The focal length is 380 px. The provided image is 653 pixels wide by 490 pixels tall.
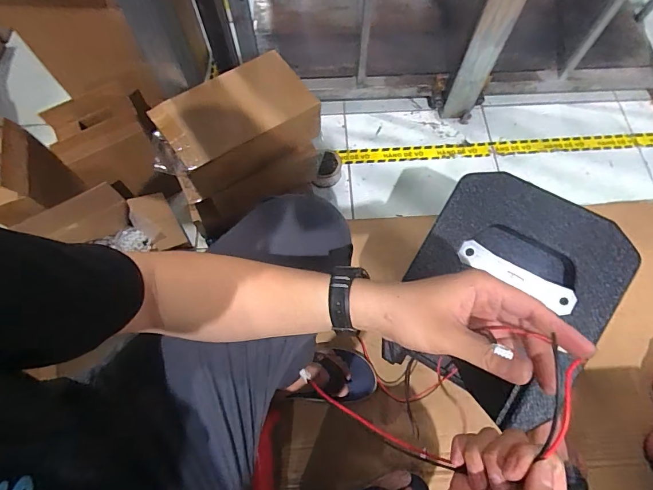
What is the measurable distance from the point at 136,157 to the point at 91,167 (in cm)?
9.7

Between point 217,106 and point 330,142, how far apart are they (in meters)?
0.41

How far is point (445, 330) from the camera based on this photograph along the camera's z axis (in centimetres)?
28.4

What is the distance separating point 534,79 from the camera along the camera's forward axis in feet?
3.42

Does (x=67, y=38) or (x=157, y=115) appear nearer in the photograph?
(x=157, y=115)

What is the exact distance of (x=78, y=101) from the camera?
0.79m

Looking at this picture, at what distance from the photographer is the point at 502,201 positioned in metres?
0.52

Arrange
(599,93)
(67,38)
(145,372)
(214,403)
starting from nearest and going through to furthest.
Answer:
(214,403) < (145,372) < (67,38) < (599,93)

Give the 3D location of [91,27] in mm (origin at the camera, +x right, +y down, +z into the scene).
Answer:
(-475, -440, 772)

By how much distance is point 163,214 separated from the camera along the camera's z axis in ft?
2.98

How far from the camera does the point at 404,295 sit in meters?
0.30

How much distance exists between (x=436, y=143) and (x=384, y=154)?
152mm

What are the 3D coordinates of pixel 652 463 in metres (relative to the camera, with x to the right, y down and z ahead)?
(0.636, 0.427, 0.745)

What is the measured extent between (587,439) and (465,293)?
0.74m

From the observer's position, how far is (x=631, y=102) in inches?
43.74

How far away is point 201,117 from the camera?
0.72m

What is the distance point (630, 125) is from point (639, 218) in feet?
1.05

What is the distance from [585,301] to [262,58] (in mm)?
707

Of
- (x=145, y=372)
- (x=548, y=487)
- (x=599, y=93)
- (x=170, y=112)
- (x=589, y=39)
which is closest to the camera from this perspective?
(x=548, y=487)

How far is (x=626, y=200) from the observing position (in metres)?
1.00

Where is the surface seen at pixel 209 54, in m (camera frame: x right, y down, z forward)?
(-0.241, -0.395, 0.789)

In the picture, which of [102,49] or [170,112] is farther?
[102,49]

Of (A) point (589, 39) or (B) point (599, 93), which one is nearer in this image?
(A) point (589, 39)
